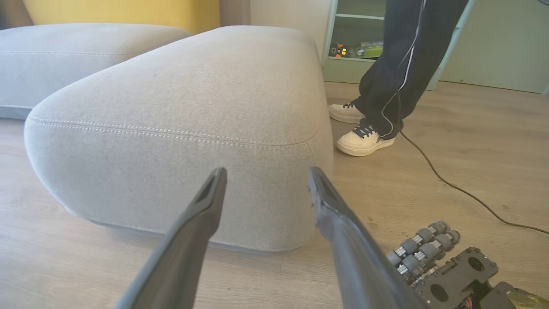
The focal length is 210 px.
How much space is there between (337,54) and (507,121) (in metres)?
1.178

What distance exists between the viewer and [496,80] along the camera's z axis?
66.89 inches

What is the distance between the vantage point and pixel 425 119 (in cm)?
118.8

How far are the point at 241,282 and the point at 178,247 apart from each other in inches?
18.83

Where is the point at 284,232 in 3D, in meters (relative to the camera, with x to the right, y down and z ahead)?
(0.020, 0.146, 0.365)

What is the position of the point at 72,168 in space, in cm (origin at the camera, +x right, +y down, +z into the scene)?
(-34.2, 3.4, 34.7)

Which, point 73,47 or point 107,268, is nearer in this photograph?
point 107,268

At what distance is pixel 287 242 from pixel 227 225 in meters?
0.113

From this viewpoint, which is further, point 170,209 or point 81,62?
point 81,62

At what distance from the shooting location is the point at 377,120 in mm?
853

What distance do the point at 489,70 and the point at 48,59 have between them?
2793mm

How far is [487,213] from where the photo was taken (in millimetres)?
658

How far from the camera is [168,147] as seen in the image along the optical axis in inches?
12.14

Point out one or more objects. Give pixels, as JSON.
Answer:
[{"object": "thin cable", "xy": [450, 184]}]

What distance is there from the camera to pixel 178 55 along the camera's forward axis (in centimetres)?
50.9

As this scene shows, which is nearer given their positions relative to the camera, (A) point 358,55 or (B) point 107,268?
(B) point 107,268

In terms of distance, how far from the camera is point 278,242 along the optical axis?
38.6cm

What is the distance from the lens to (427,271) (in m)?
0.357
